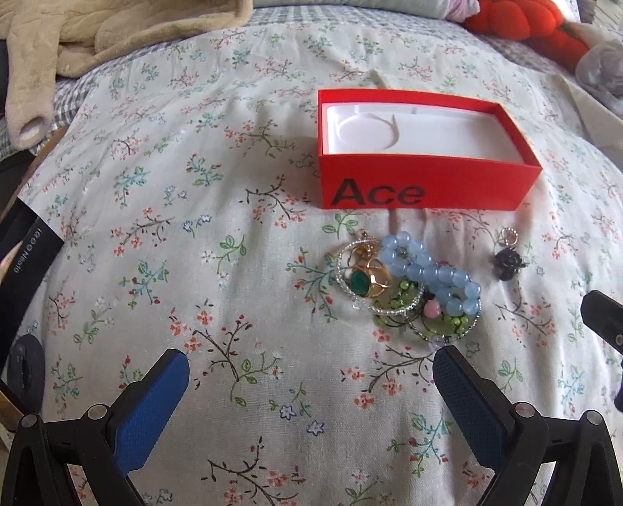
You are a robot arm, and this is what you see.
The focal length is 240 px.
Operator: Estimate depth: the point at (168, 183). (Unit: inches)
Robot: 9.3 inches
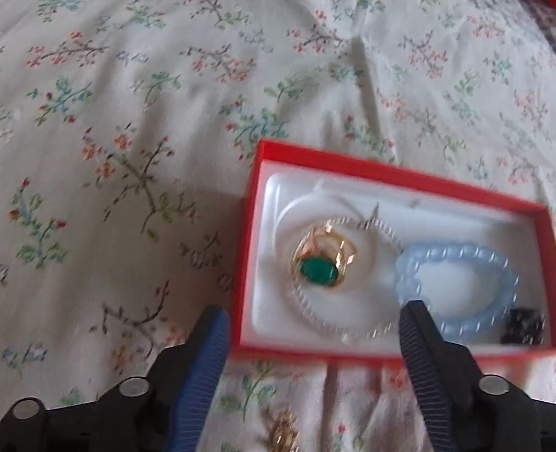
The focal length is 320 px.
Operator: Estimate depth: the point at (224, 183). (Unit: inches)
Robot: 8.4 inches
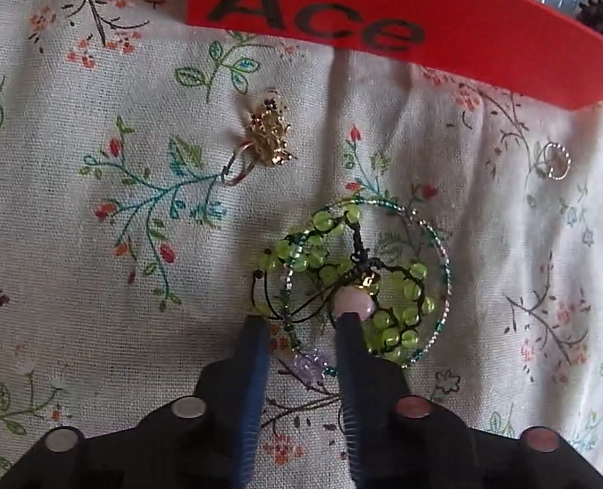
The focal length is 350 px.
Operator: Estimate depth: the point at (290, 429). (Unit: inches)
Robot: 4.7 inches
